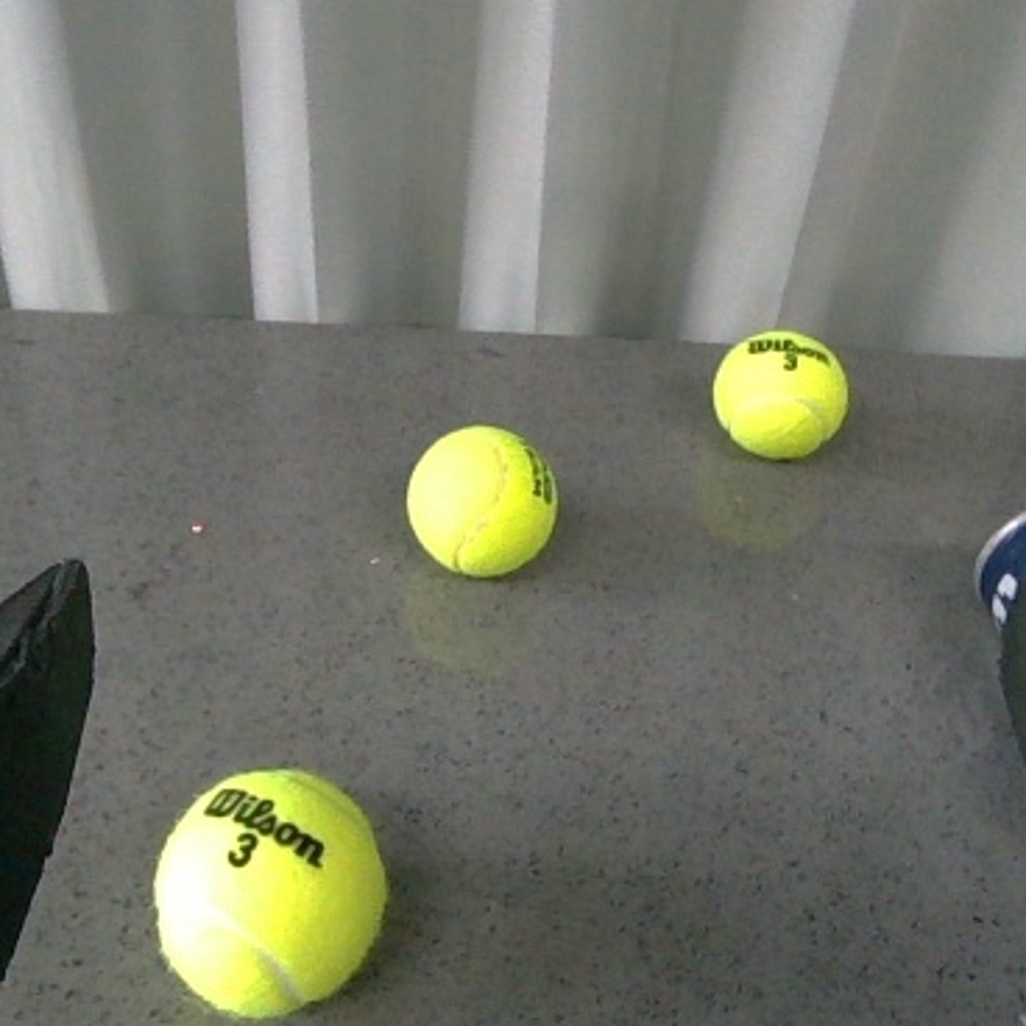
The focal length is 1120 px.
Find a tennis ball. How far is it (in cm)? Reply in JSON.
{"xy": [266, 882], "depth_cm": 30.7}
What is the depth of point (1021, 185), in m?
0.660
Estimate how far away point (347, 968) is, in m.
0.316
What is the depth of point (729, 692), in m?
0.455
